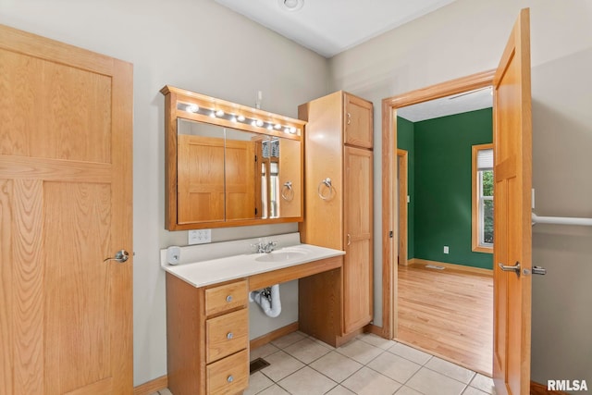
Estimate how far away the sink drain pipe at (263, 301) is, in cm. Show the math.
Edge pixels: (274, 285), (274, 317)
Actual span ~ 27.3 cm
Span in the image = 317 - 285 = 32 px
Focal length ~ 290 px
Depth = focal length * actual span / span in the image = 290 * 27.3 / 32 = 247.4 cm
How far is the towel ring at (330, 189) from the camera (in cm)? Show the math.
Edge pixels: (327, 177), (327, 201)
Actual span ~ 20.5 cm
Span in the image = 201 - 177 = 24 px
Depth = focal length * actual span / span in the image = 290 * 20.5 / 24 = 247.7 cm
